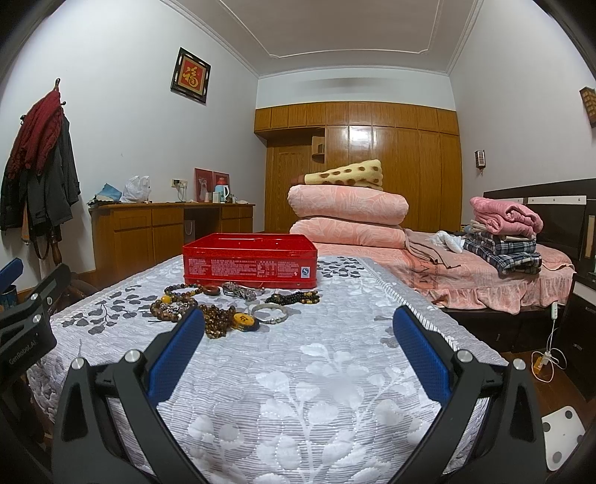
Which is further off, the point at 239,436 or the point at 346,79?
point at 346,79
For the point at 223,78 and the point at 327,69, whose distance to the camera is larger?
point at 327,69
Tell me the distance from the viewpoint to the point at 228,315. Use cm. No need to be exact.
26
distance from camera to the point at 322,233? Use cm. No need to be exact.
120
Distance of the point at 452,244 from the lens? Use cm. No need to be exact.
105
